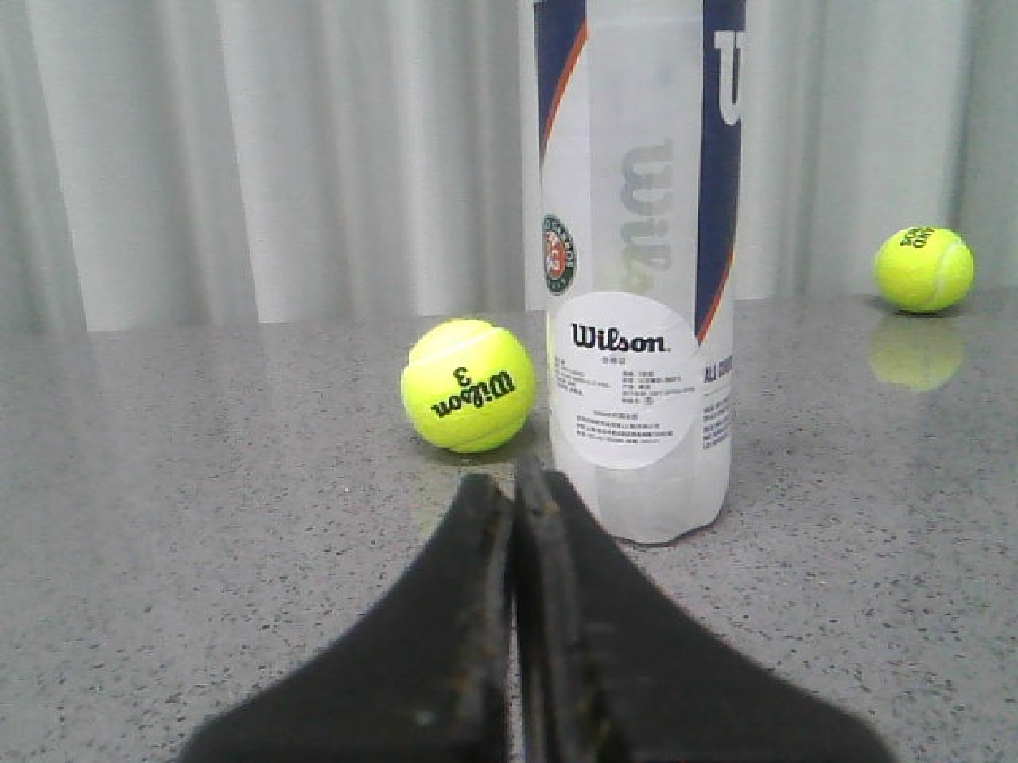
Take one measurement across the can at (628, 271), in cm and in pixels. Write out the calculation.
Real size: about 7.1 cm
Edge pixels: (541, 271), (730, 271)
Size in pixels = 730 - 541 = 189 px
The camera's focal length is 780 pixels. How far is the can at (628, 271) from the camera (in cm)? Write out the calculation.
Depth = focal length * real size / size in pixels = 780 * 7.1 / 189 = 29.3 cm
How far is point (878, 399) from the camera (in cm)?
44.6
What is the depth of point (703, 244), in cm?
27.6
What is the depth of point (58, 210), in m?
0.664
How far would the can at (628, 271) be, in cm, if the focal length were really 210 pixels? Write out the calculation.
Depth = focal length * real size / size in pixels = 210 * 7.1 / 189 = 7.9 cm
